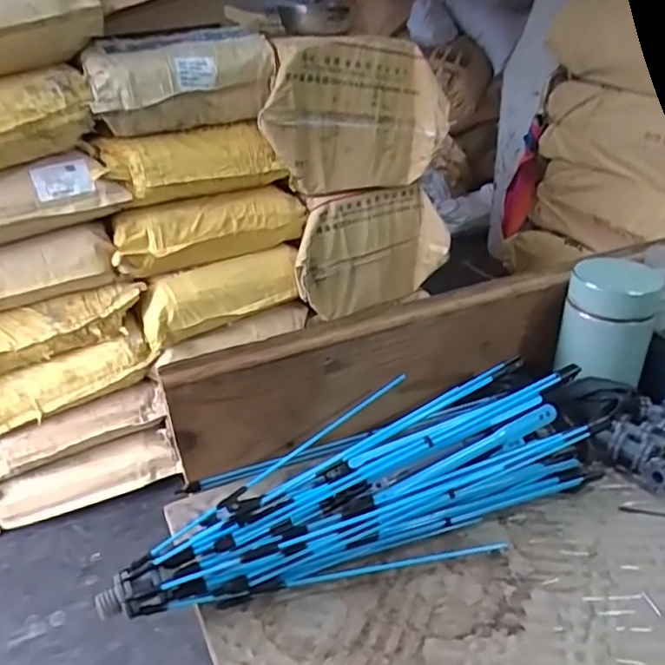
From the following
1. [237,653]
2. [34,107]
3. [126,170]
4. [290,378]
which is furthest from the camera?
[126,170]

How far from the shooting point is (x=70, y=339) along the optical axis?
4.159ft

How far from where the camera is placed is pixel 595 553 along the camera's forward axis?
14.53 inches

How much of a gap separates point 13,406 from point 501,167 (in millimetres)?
1822

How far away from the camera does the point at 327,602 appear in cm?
34.2

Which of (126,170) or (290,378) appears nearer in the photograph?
(290,378)

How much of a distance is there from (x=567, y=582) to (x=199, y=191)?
1104 millimetres

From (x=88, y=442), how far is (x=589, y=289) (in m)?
1.184

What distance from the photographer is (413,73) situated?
133.3 cm

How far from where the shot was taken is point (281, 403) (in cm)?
42.4

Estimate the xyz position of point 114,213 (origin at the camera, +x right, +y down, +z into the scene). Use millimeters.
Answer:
(-438, -237, 1211)

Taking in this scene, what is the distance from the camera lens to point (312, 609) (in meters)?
0.339

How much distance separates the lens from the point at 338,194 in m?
1.363

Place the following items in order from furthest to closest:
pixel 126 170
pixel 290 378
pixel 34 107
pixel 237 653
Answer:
pixel 126 170 → pixel 34 107 → pixel 290 378 → pixel 237 653

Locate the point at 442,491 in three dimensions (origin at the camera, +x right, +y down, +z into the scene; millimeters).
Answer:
(70, 102, 386)

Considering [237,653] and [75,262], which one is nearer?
[237,653]

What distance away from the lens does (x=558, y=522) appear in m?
0.391

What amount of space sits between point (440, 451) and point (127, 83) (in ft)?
3.360

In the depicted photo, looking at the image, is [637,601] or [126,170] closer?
[637,601]

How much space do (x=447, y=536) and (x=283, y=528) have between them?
0.106 metres

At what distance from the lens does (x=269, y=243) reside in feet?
4.491

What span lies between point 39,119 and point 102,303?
1.238 feet

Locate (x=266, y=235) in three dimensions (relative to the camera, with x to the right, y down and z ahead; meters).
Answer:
(-0.149, -0.217, 1.352)
